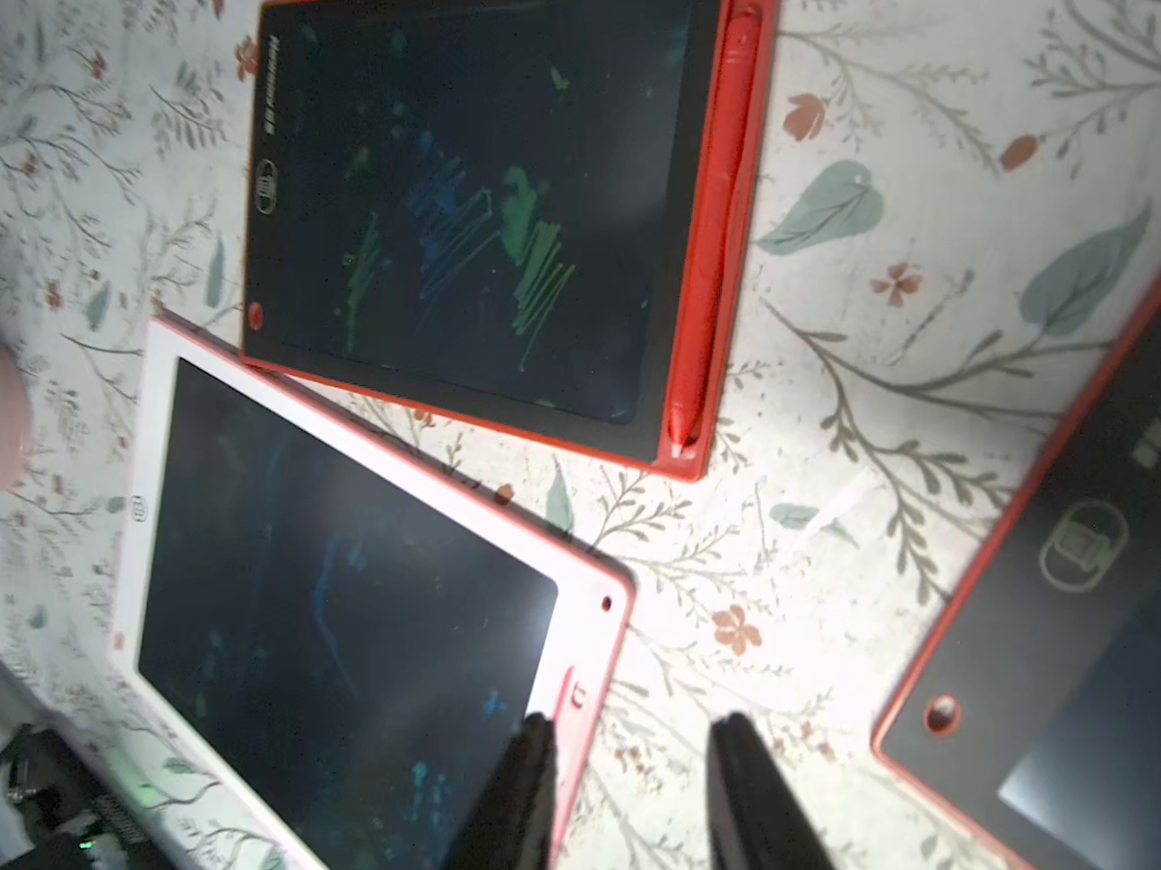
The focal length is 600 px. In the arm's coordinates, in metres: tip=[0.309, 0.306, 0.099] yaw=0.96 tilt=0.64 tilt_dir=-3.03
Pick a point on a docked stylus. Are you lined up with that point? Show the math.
Docked stylus: pixel (715, 229)
Spot straight below the gripper: (777, 596)
Gap right in the image ≈ -0.016 m
Gap up in the image ≈ 0.098 m
Image right, in the arm's axes = (cos(yaw), sin(yaw)) = (cos(0.96), sin(0.96)) = (0.574, 0.819)
Image up, in the arm's axes = (-sin(yaw), cos(yaw)) = (-0.819, 0.574)
Move = gap right · image right + gap up · image up = -0.016 · (0.574, 0.819) + 0.098 · (-0.819, 0.574) = (-0.089, 0.043) m
Goal = tip + move = (0.309, 0.306) + (-0.089, 0.043) = (0.220, 0.349) m
Length of the move = √((-0.089)² + 0.043²) = 0.099 m
Lined up (within 0.02 m)? 0.099 ≥ 0.02, so no
